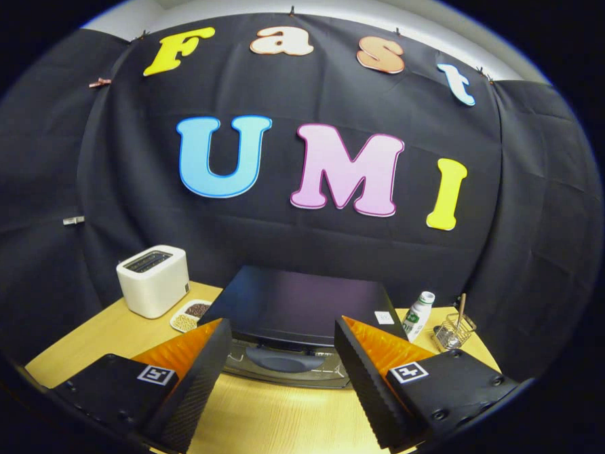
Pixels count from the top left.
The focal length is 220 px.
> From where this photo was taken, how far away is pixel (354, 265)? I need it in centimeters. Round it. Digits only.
77
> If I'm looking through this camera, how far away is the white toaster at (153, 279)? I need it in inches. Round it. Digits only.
17
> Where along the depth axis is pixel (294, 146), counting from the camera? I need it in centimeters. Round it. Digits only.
66
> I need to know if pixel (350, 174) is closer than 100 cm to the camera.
Yes.
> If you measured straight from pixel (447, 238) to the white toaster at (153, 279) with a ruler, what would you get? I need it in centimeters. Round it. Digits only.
101
